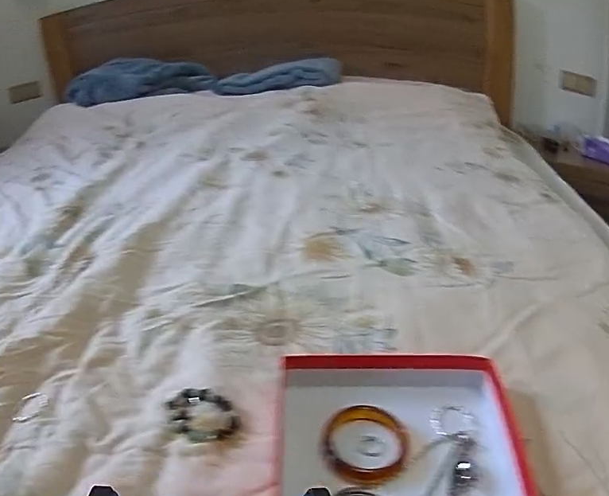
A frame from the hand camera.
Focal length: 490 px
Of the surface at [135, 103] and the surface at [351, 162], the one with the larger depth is the surface at [135, 103].
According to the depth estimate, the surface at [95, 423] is 42 cm from the camera.
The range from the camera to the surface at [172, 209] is 82 cm.
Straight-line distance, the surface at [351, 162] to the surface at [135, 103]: 82 cm.
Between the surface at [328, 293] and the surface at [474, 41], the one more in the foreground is the surface at [328, 293].
